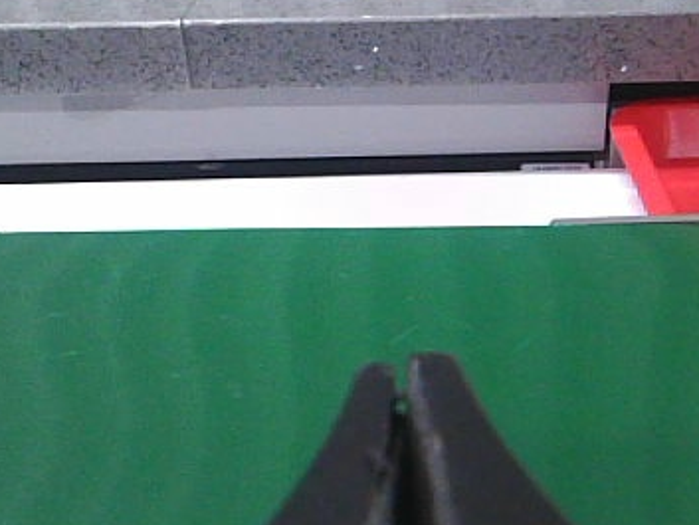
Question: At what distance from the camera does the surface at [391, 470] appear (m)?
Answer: Somewhere near 0.089 m.

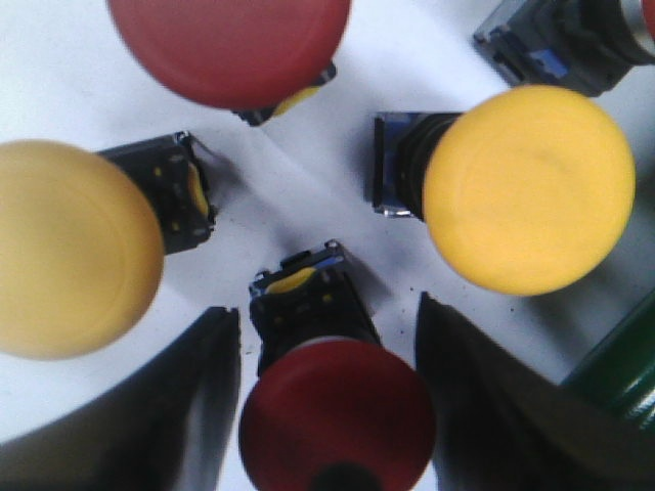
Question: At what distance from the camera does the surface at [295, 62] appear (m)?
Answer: Somewhere near 0.080 m.

